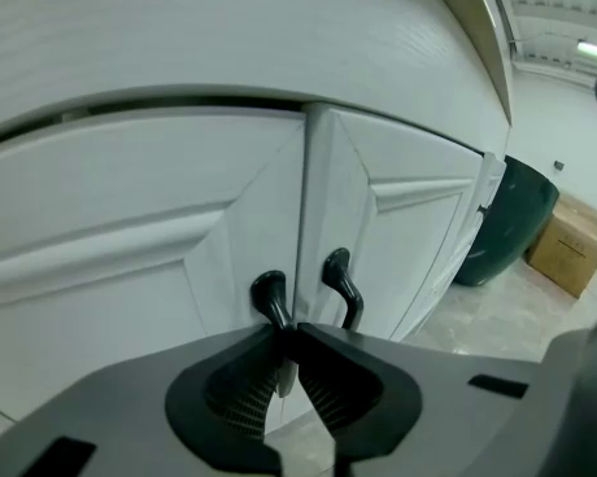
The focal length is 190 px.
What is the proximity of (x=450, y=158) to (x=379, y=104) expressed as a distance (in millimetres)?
114

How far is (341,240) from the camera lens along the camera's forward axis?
10.7 cm

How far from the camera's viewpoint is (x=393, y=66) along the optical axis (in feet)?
0.22

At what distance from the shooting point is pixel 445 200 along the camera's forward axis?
17.3 cm

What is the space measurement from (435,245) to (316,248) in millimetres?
200

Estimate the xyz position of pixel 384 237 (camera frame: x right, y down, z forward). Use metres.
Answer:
(0.058, 0.000, 0.127)

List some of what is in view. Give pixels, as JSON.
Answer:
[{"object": "dark green bin", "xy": [513, 218]}]

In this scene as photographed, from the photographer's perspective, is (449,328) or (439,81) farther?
(449,328)

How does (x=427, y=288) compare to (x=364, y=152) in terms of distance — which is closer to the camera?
(x=364, y=152)

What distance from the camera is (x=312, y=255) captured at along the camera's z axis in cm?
10.1

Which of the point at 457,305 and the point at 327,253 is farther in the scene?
the point at 457,305

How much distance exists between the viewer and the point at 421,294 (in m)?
0.30

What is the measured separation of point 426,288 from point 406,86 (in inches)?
12.84

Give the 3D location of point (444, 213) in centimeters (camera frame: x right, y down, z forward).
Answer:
(15.9, -2.6, 18.6)

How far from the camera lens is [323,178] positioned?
0.254ft

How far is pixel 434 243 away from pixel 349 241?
158mm

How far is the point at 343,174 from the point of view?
0.266ft

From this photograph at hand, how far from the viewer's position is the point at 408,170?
108 mm
